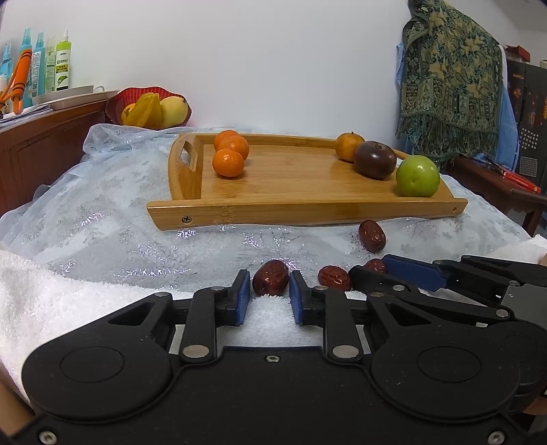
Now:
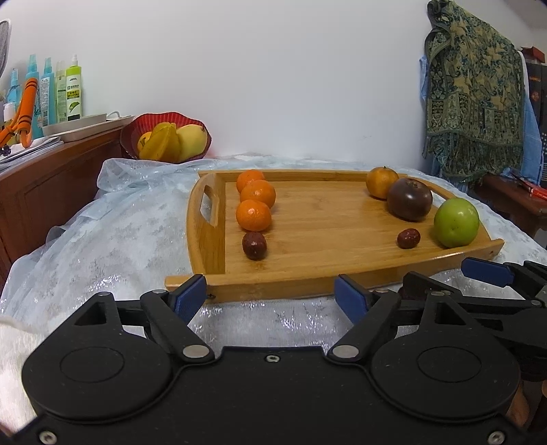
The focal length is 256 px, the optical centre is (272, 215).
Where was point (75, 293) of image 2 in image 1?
[62, 231]
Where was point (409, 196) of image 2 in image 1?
[374, 155]
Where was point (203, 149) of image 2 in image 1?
[183, 119]
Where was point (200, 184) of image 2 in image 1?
[181, 139]
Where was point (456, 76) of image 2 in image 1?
[431, 62]
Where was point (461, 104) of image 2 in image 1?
[434, 88]
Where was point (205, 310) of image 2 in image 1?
[181, 233]
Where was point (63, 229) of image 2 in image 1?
[50, 187]
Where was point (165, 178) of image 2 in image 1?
[147, 142]
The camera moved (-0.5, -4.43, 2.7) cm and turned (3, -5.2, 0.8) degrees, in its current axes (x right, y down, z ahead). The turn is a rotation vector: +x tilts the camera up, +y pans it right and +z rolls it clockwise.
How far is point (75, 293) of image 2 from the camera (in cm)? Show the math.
Match in image 1: (62, 231)
Lens distortion: too large to triangulate
Depth ≈ 17.9 cm
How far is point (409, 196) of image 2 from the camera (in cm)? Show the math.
Match in image 1: (374, 155)
Lens distortion: too large to triangulate
Depth ≈ 29.1 cm
